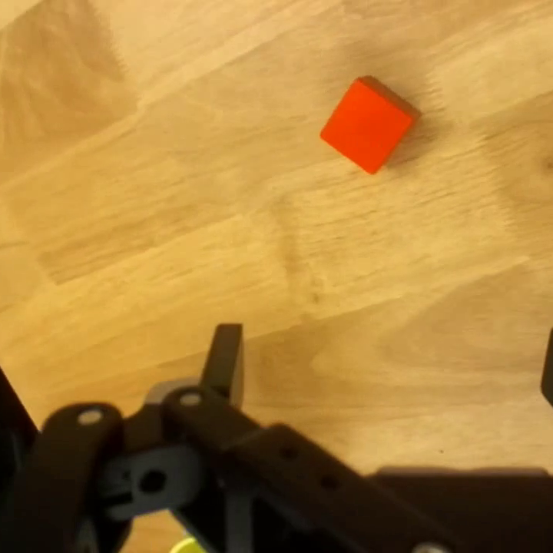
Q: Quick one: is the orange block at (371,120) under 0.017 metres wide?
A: Nope.
